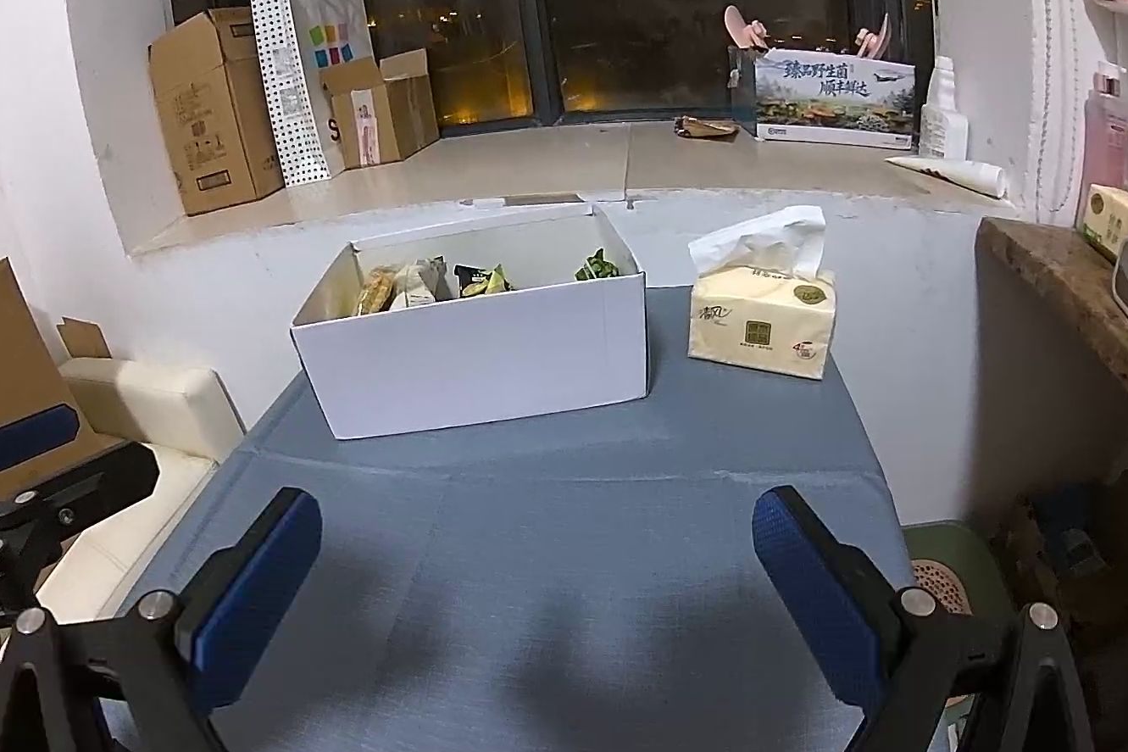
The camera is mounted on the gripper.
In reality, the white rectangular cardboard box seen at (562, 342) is 28 centimeters wide.
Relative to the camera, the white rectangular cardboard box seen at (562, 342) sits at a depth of 41 centimeters.
